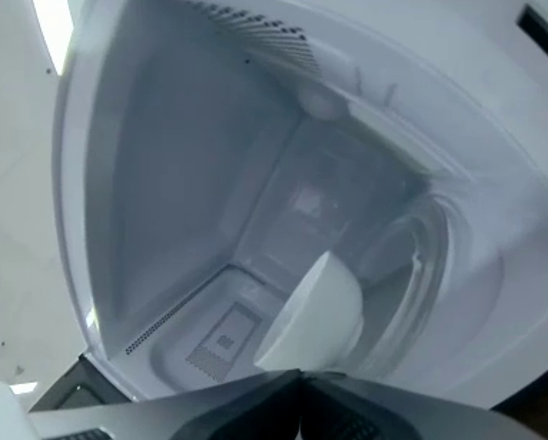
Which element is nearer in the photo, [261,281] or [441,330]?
[441,330]

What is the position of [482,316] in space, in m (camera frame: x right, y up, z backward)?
(0.078, -0.032, -0.054)

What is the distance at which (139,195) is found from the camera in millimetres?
124

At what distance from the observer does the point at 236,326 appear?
0.303 m

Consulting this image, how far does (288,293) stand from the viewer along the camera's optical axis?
36.8 cm

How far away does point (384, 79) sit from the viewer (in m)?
0.058

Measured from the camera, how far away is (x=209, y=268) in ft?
1.049

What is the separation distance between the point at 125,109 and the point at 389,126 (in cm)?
12.1

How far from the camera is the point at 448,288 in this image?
0.080 metres

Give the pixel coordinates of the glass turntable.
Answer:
(427, 265)

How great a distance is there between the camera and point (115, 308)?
14.5 cm

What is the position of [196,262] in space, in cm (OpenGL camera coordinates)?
(-10.1, -5.3, -27.2)

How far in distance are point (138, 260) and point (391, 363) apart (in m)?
0.184

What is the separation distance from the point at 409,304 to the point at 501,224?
6.4cm

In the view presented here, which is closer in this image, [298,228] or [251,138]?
[251,138]

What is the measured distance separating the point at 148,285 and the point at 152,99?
0.156 meters

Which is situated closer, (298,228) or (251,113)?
(251,113)

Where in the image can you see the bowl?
[315,307]

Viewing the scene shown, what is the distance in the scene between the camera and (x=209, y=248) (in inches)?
11.51
